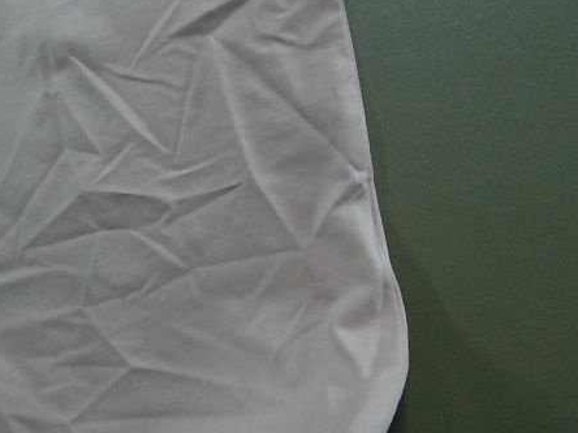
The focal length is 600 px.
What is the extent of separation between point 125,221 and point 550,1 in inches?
6.77

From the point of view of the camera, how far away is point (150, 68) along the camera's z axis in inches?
8.89

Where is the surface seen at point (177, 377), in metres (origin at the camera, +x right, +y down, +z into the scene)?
(-0.040, 0.058, 0.223)

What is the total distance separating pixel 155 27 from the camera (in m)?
0.226

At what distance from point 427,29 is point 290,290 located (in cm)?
10.5

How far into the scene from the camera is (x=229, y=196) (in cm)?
22.1

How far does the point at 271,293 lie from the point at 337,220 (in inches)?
1.39

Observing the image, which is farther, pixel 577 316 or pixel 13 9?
pixel 13 9

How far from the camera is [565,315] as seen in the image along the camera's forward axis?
202mm

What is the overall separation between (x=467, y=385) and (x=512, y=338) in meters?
0.022

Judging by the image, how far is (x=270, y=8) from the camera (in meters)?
0.219

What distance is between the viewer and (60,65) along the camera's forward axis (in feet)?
0.760

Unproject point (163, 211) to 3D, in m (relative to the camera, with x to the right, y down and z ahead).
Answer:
(-0.046, -0.002, 0.225)

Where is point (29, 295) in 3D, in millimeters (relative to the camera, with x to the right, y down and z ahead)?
(-98, 30, 233)

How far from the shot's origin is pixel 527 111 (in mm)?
204

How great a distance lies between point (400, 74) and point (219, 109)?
0.067 metres

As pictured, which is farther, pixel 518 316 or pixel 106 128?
pixel 106 128

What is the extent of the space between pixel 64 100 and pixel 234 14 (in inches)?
2.88

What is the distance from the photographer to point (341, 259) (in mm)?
213

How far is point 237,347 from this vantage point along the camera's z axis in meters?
0.220
